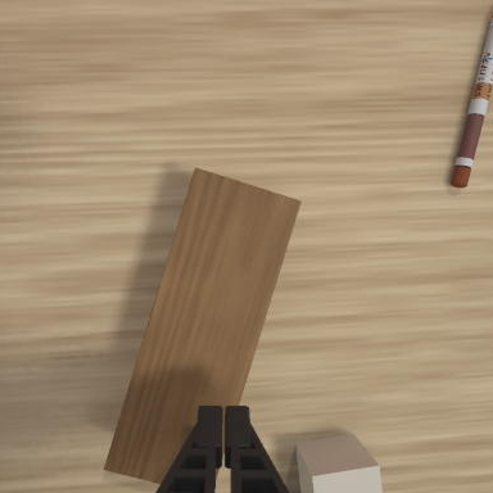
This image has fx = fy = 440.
> How much space is there between your fingertips and the block located at (337, 466) in inches? Reply in plain English.
The block located at (337, 466) is located 2.9 in from the end effector's fingertips.
> How big is the gap between the gripper tips and the block located at (202, 319) in inches? Reply in plain English.
Straight-line range from the fingertips to the block located at (202, 319): 1.6 in.
> How far must you still advance to be level with the spot at (180, 59) in inches? Reply in plain English.
The spot at (180, 59) lies ahead of the gripper tips, along the gripper axis, by 4.1 in.
> Gripper needs to go left or right to reach the pen located at (480, 96)? Reply in plain English.
The lateral correction needed for the pen located at (480, 96) is to the right.
> Check the distance from my fingertips to the spot at (441, 340). (Unit: inches) Reply in plain English.
The gap between the jaw tips and the spot at (441, 340) is about 5.2 in.
> To line the tool tip up with the pen located at (480, 96), do you move up or down in the image? Reply in plain English.
Aiming the end effector at the pen located at (480, 96) requires, in the camera image, a move up.
> From the tips of the fingers, how far forward along the approach axis is the pen located at (480, 96) in inches? Reply in plain English.
For the fingertips to be even with the pen located at (480, 96), the arm must advance 4.1 in.
> Hey, is the spot at (286, 225) within 5.9 in of your fingertips right now?
Yep.
